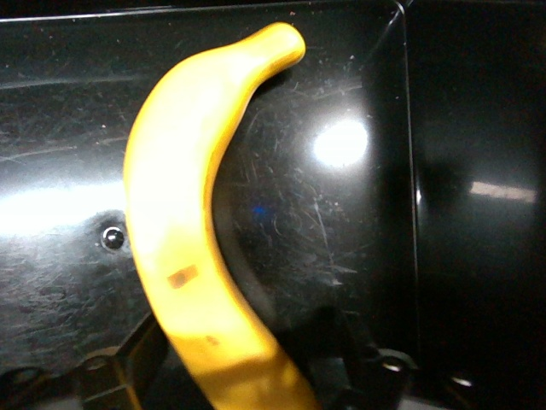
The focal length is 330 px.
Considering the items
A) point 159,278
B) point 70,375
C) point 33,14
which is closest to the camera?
point 70,375

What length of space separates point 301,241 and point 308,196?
2.3 centimetres

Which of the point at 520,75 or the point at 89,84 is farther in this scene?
the point at 89,84

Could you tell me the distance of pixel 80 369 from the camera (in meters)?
0.105

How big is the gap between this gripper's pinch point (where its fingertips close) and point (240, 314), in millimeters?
33

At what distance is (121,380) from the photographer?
96mm

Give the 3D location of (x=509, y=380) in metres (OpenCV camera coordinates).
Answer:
(0.086, 0.063, 0.120)

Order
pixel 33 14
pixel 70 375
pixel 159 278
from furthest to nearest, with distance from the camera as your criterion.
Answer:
1. pixel 33 14
2. pixel 159 278
3. pixel 70 375

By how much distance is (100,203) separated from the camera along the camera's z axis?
6.40 inches

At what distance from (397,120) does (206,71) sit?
3.68 inches

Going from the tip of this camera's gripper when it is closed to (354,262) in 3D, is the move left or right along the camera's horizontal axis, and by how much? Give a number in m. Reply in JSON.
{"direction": "right", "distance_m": 0.050}

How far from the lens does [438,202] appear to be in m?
0.150

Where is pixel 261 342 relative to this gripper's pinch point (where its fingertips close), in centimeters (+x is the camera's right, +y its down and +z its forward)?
(0.4, -0.5, -2.5)

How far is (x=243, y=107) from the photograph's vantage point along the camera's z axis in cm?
14.0

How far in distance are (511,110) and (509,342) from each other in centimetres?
8.3

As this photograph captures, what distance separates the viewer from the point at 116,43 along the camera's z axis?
0.526ft

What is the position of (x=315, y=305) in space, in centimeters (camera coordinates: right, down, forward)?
(2.0, 4.8, 16.5)

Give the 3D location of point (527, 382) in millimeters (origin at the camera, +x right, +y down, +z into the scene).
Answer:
(87, 60, 114)

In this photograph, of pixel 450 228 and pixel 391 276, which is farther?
pixel 391 276

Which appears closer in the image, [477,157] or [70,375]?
[70,375]

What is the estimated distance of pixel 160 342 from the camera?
0.146 meters

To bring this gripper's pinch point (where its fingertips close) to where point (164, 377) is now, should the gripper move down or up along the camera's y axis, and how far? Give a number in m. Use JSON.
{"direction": "down", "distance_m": 0.023}

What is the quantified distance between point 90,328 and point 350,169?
152mm

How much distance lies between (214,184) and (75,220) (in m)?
0.071

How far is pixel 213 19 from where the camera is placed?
0.527 feet

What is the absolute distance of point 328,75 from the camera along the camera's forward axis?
162 millimetres

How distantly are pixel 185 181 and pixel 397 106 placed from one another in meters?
0.109
